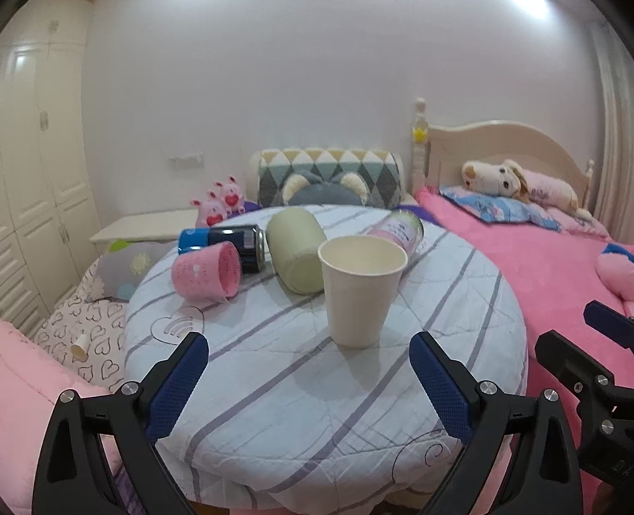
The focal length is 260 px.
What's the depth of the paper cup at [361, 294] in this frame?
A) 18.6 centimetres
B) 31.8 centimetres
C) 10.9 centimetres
A
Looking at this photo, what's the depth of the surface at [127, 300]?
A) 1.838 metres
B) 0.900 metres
B
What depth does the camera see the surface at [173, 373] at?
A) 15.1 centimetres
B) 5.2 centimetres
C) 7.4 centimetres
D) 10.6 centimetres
C
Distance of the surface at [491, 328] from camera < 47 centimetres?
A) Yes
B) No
A
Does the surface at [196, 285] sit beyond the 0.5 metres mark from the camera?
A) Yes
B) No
B
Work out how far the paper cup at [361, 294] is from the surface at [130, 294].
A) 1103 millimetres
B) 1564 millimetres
A
